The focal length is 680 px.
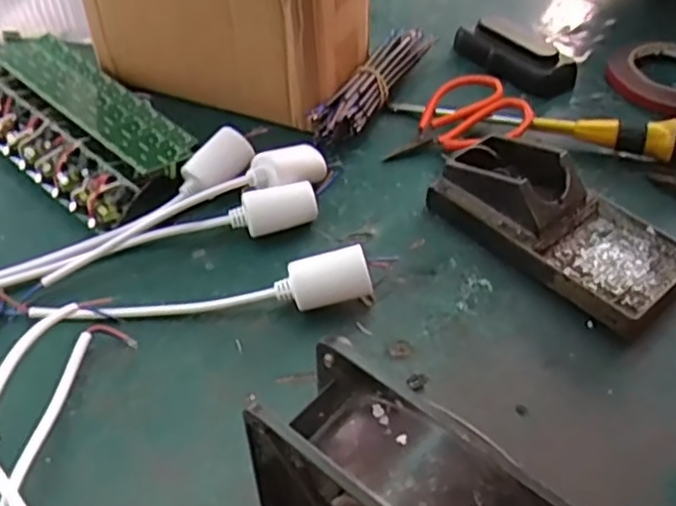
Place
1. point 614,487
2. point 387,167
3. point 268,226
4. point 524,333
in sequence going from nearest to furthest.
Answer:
point 614,487
point 524,333
point 268,226
point 387,167

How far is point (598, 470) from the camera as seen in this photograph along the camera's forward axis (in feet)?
1.073

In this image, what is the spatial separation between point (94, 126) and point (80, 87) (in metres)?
0.055

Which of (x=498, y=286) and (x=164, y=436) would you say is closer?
(x=164, y=436)

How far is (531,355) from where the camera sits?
0.374 m

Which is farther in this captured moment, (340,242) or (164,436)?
(340,242)

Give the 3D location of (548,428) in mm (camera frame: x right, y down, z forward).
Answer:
(108, 90, 342)

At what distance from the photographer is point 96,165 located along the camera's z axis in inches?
17.66

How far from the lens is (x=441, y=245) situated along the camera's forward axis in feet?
1.426

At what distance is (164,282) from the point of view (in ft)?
1.351

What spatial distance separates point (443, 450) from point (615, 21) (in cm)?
61.6

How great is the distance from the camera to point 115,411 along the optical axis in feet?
1.159

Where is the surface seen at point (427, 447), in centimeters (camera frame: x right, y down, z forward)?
(2.8, 6.0, 20.8)

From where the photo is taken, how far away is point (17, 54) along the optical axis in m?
0.542

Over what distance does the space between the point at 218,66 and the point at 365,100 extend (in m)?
0.109

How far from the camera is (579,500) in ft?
1.047

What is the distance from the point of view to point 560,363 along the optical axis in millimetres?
371

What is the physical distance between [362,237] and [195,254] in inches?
4.14

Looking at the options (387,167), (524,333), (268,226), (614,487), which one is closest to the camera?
(614,487)

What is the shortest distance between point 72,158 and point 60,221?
42 millimetres

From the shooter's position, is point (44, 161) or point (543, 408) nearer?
point (543, 408)

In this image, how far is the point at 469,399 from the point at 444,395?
0.013m

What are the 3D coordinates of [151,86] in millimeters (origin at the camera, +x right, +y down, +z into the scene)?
(-144, -130, 541)
